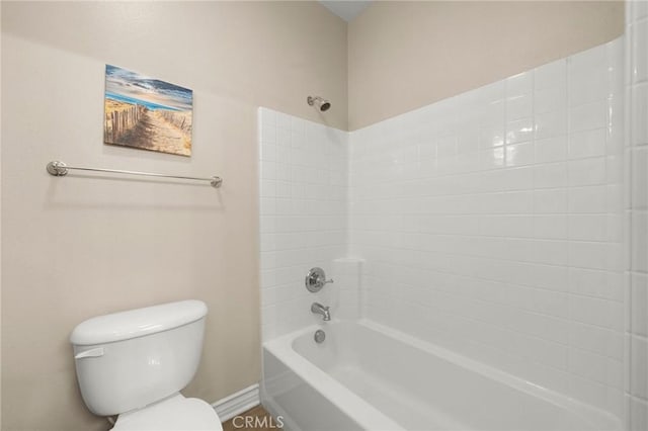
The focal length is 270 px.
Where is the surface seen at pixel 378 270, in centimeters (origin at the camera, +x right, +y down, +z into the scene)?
(37, 37, 182)

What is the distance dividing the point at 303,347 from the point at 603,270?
1.49 metres

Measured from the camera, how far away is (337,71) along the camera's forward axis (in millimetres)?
2002

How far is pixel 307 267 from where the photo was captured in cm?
177

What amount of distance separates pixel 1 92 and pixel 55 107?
5.3 inches

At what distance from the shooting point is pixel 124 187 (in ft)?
3.81

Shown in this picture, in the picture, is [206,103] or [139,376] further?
[206,103]

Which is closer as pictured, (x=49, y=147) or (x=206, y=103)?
(x=49, y=147)

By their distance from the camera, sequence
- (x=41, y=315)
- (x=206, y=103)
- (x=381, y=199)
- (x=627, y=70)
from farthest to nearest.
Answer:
(x=381, y=199) → (x=206, y=103) → (x=41, y=315) → (x=627, y=70)

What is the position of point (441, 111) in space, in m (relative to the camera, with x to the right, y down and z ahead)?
(0.64, -0.57, 1.47)

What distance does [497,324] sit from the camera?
4.18 feet

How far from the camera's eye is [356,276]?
188 centimetres

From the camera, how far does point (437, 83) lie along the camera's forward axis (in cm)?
151

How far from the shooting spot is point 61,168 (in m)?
1.01

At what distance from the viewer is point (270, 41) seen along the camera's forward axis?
164cm

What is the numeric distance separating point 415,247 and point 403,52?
122 cm

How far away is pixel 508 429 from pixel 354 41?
8.05ft

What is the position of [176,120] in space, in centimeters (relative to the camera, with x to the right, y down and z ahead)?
(-70, -45, 129)

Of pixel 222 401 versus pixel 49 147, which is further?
pixel 222 401

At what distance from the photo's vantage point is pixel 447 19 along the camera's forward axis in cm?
147

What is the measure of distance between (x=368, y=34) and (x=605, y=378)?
223 cm

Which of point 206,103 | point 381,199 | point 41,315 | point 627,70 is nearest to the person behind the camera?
point 627,70

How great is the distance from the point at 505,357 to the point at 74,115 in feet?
6.92
